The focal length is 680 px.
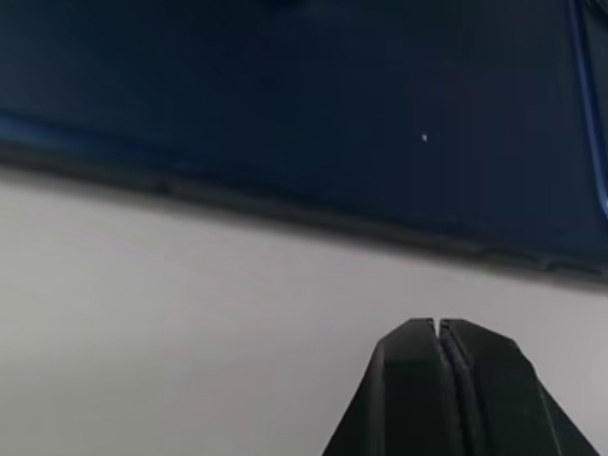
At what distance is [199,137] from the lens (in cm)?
10.9

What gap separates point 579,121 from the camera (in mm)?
142

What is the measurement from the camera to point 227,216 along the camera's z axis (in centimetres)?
11.3

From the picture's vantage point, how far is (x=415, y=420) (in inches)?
2.57

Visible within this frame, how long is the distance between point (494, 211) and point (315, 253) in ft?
0.114

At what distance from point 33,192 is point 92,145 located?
12mm

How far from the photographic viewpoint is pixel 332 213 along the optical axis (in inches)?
4.41

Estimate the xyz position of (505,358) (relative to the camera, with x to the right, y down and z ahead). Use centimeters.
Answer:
(2.2, 1.4, 7.3)

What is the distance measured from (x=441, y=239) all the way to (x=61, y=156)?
2.43 inches

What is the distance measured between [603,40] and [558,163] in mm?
36

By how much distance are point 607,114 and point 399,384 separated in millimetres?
98

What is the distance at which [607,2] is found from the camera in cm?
15.2

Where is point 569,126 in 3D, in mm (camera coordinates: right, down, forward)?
(56, -21, 140)

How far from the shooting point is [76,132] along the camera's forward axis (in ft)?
0.341

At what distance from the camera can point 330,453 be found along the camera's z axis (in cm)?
6.6

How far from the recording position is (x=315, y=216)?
112 mm

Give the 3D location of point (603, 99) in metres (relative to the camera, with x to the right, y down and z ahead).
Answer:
(0.064, -0.028, 0.143)
